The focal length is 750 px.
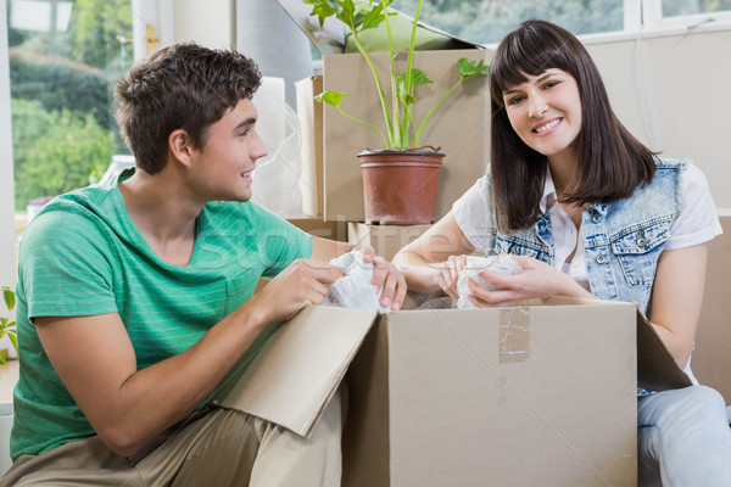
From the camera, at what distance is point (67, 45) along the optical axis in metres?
2.82

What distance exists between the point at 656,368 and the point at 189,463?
0.59 metres

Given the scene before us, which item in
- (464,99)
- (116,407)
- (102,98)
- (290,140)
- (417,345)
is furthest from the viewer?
(102,98)

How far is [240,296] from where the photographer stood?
1.16 meters

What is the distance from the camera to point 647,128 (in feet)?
7.25

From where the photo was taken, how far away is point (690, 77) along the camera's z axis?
212cm

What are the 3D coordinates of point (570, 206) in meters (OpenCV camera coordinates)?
(0.34, -0.06, 1.24)

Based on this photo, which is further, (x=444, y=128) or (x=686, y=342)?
(x=444, y=128)

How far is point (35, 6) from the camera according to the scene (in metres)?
2.68

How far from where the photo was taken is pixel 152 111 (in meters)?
1.11

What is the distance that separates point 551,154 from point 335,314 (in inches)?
22.8

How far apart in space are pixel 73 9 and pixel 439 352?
254 cm

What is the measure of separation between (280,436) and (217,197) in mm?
446

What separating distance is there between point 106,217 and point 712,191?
171cm

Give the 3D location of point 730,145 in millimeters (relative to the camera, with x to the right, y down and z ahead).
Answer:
(1009, -271, 2074)

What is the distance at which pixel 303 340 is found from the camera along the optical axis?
85 centimetres

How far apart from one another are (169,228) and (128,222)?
86 mm

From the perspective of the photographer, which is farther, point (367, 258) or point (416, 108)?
point (416, 108)

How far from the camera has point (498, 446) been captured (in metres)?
0.79

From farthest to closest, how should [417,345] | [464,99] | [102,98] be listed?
[102,98]
[464,99]
[417,345]

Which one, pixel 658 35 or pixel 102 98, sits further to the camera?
pixel 102 98

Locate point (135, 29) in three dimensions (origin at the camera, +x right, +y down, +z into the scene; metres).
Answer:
(-0.92, -0.86, 3.00)

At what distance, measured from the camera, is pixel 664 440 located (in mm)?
866
